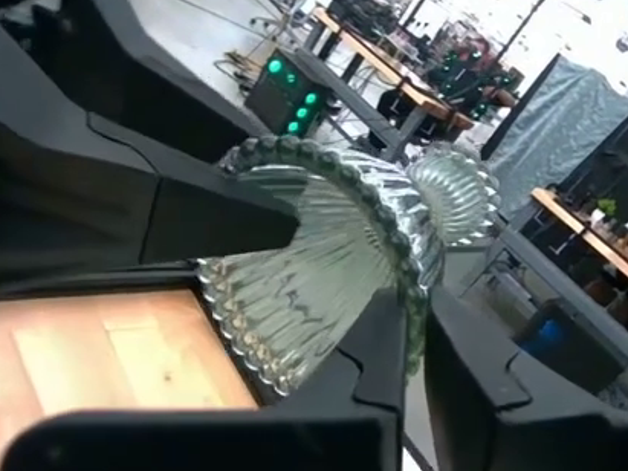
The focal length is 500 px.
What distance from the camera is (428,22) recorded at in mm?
3724

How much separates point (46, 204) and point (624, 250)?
3193mm

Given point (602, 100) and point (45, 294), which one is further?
point (602, 100)

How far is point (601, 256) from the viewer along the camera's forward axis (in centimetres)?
282.0

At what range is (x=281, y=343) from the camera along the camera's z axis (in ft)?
0.462

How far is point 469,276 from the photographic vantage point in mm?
3278

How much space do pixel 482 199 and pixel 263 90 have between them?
358.6cm

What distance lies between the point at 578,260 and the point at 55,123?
3256 millimetres

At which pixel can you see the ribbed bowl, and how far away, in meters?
(312,280), 0.143 meters

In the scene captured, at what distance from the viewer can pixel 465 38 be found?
3.513 m

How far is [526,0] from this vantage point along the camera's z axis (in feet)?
11.589

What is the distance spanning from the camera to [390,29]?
143.18 inches

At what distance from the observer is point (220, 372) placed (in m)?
0.459

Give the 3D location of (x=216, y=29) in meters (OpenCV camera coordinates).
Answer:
(-0.830, -1.778, 4.353)

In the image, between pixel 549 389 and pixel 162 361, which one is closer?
pixel 549 389

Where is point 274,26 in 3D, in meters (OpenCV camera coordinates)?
(-0.342, -1.866, 4.447)

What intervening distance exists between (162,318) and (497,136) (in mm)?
3593

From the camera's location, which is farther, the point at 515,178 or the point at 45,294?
the point at 515,178
